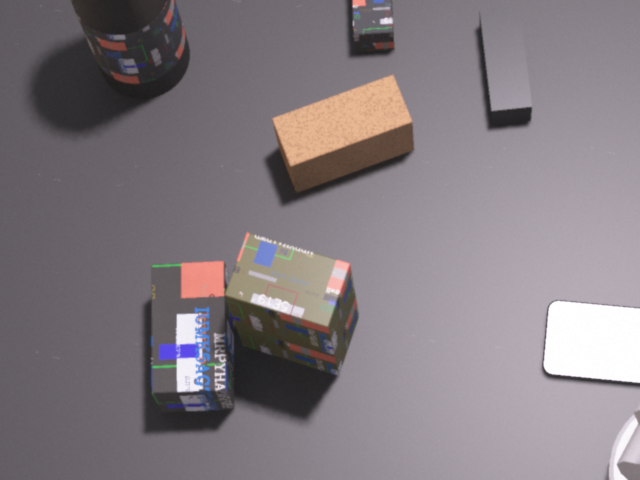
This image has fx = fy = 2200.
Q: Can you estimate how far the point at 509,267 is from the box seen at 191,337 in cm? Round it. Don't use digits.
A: Thirty centimetres.
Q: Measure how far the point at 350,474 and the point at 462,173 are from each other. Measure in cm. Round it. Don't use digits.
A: Thirty centimetres.
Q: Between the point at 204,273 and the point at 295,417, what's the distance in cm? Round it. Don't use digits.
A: Sixteen centimetres.
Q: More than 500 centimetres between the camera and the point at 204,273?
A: No.
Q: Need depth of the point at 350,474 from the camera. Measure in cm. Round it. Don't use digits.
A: One hundred ninety-six centimetres.
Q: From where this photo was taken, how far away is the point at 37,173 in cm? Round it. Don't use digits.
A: Two hundred six centimetres.
